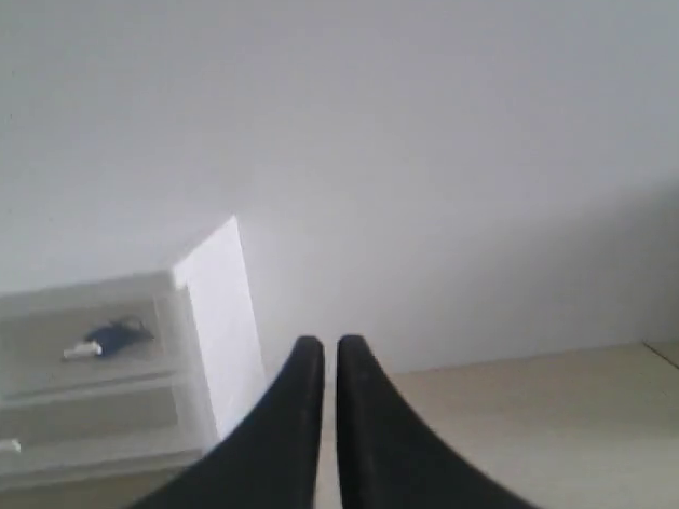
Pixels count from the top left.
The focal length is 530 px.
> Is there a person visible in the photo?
No, there is no person in view.
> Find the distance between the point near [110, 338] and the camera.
468 mm
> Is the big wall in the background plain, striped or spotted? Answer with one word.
Plain
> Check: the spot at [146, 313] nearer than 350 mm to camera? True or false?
false
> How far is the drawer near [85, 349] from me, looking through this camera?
470 mm
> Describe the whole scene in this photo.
A pale cabinet with drawers stands on the left against a plain, light-coloured wall, and a small dark blue item is at the handle of its upper drawer. A beige surface stretches across the lower part of the view. Two dark gripper fingers reach in from the bottom.
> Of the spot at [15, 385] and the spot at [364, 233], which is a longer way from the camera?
the spot at [364, 233]
